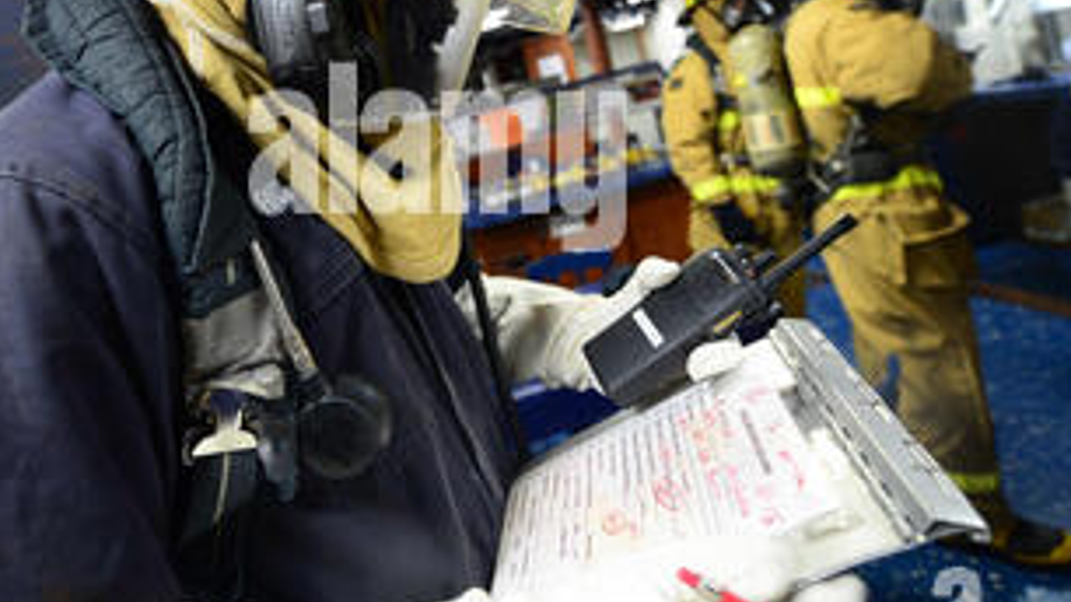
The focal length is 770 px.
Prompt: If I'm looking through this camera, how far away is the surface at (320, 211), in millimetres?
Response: 484mm

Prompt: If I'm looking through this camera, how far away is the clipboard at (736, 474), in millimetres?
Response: 464mm

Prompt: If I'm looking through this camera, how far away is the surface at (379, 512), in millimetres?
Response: 496mm

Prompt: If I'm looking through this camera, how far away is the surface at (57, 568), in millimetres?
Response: 363mm

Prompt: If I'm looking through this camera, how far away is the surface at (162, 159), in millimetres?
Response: 435mm

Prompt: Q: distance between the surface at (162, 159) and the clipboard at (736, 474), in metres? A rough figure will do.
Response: 0.38m

